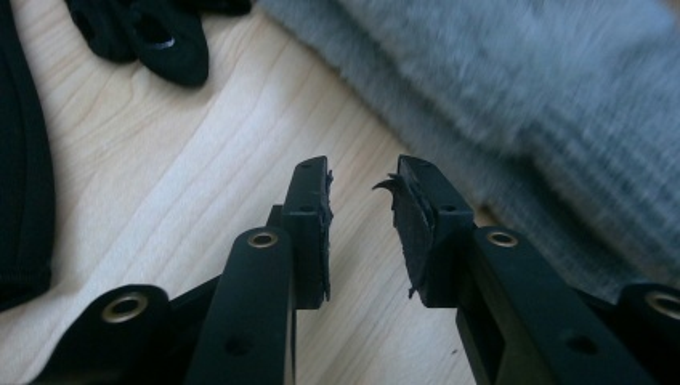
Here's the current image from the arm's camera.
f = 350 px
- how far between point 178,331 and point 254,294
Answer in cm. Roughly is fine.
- 2 cm
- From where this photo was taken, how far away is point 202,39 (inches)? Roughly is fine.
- 6 in
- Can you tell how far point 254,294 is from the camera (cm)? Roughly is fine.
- 6 cm
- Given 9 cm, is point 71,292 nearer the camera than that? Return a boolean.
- false
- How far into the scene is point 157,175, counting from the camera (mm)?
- 135 mm
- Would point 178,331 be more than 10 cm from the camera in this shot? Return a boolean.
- false
